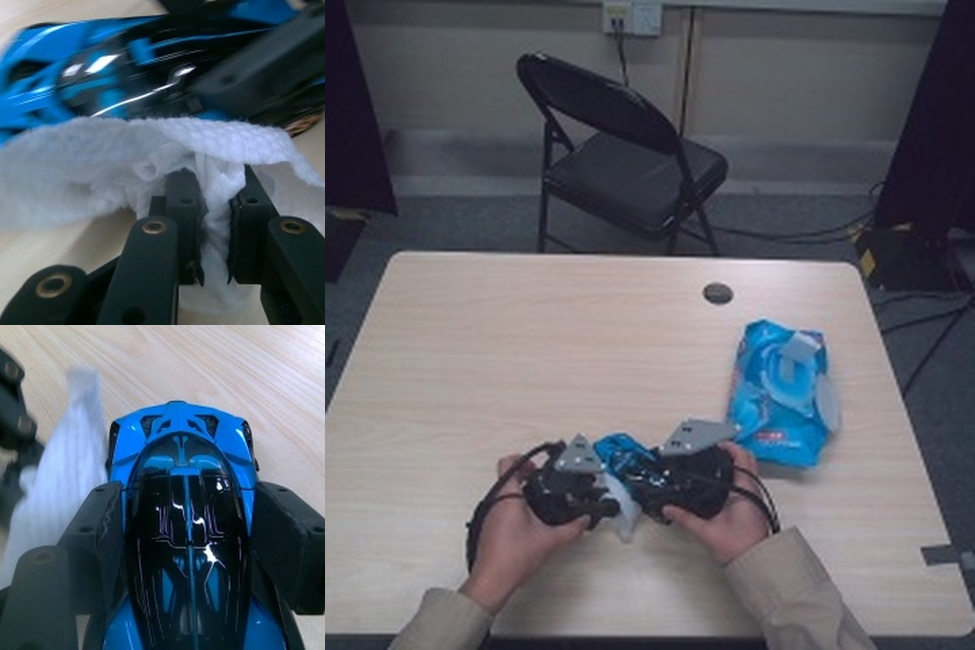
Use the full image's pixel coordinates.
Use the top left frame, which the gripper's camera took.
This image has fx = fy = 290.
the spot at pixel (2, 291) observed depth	97 millimetres
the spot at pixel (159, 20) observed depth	110 millimetres
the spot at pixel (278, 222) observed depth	59 millimetres
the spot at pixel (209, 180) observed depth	73 millimetres
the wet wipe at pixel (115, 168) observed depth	80 millimetres
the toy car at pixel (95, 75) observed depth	106 millimetres
